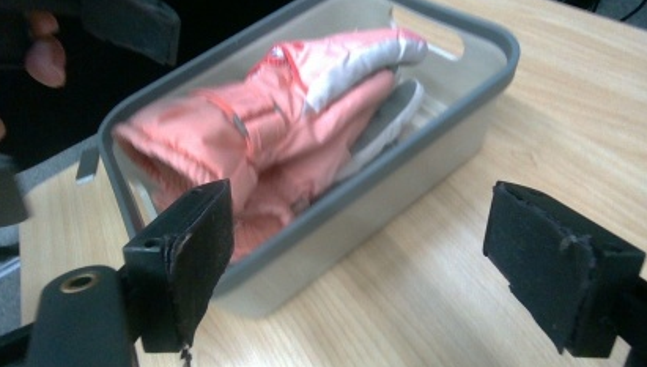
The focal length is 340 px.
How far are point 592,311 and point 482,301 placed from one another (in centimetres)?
17.0

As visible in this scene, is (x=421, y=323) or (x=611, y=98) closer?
(x=421, y=323)

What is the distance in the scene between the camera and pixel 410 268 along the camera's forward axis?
23.8 cm

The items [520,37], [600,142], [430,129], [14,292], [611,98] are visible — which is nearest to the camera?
[430,129]

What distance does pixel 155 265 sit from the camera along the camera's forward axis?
6.0 centimetres

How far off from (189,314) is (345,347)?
17.4cm

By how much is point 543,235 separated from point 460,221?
18.6 cm

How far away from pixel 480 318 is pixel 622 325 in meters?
0.17

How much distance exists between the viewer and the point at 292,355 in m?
0.22

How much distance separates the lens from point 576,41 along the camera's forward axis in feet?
1.07

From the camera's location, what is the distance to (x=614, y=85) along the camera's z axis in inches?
11.38

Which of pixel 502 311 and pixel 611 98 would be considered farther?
pixel 611 98

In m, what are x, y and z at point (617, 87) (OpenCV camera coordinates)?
(0.250, -0.082, 0.288)

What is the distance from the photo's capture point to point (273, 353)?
226 millimetres

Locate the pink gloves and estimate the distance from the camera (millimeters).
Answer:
[299,115], 190 millimeters

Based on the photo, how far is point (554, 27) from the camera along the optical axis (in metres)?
0.34

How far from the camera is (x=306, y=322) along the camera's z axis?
0.762 ft

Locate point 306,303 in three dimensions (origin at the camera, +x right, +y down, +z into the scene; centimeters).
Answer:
(-1.2, 8.4, 24.0)
